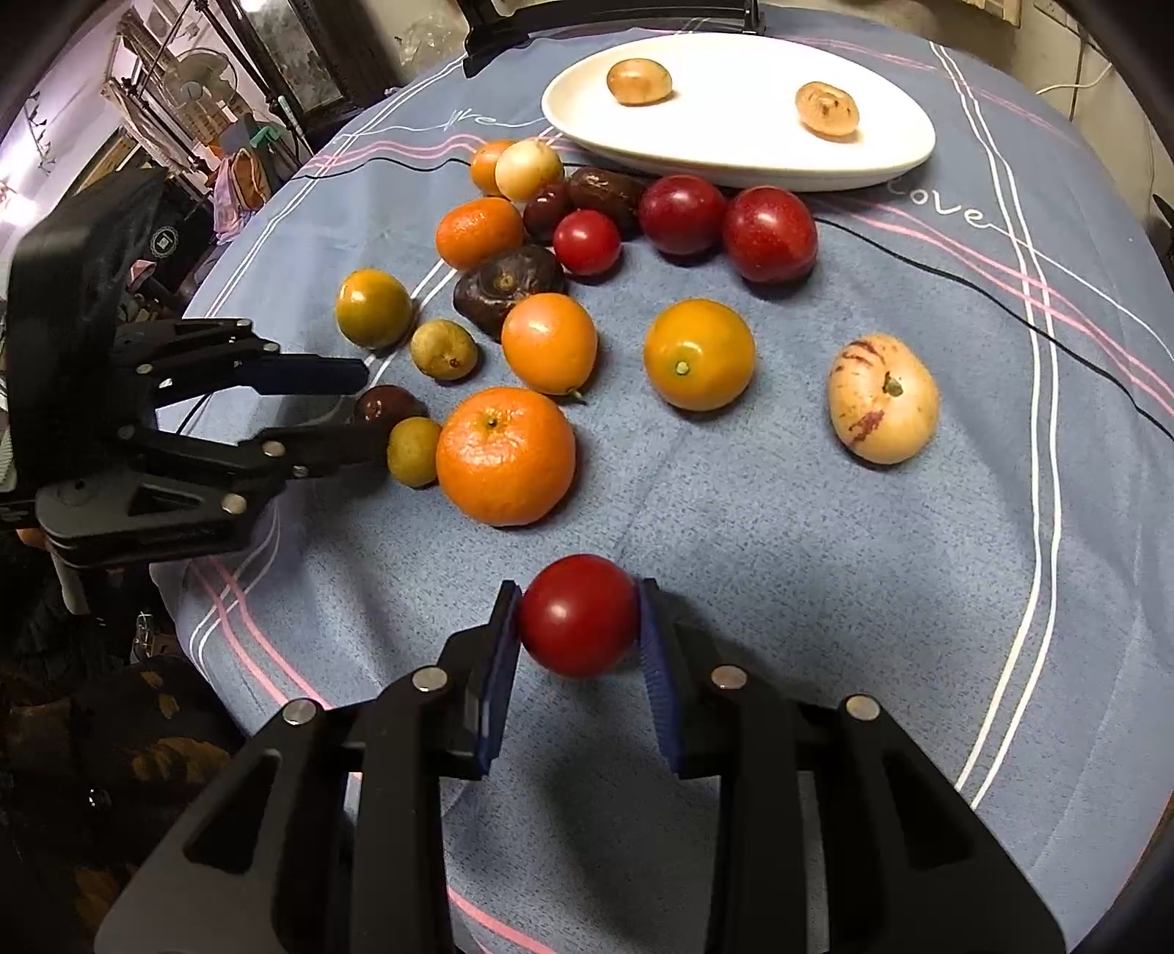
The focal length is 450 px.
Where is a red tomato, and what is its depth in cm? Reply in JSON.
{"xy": [579, 615], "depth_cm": 10.3}
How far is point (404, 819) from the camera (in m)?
0.044
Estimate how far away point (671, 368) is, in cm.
13.1
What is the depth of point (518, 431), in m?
0.130
